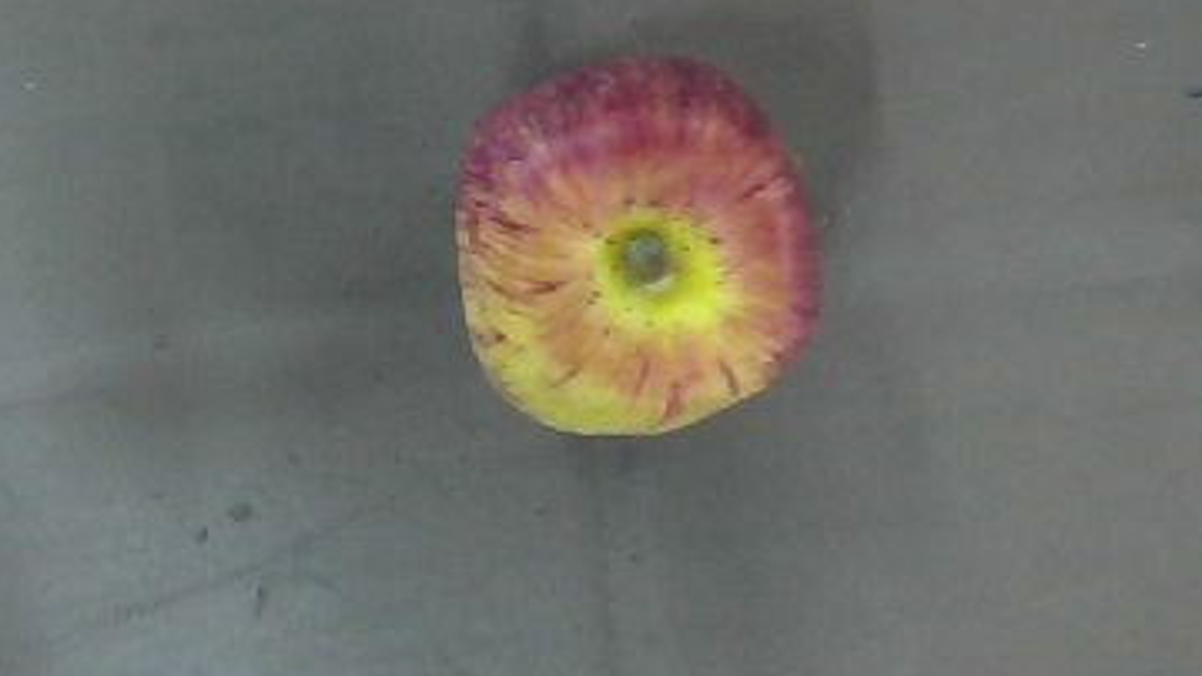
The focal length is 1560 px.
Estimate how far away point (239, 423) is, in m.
0.325
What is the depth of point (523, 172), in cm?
25.7
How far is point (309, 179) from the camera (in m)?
0.319
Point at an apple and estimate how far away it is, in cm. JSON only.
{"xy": [637, 256], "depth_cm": 25.8}
